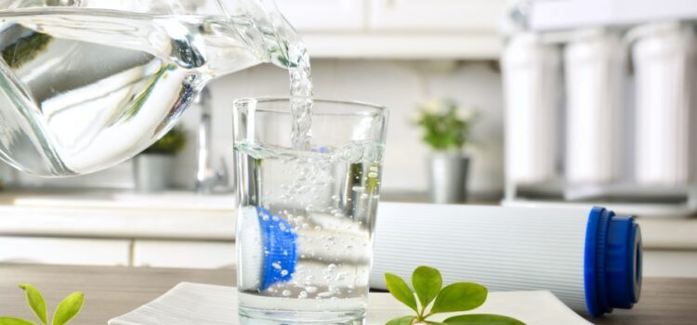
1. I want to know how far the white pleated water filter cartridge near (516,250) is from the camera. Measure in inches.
31.7 inches or so.
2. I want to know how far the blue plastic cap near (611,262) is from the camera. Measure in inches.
30.8 inches or so.
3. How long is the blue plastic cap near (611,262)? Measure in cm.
About 6.3 centimeters, I think.
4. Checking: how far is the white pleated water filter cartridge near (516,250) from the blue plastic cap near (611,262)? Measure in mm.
Looks like 62 millimeters.
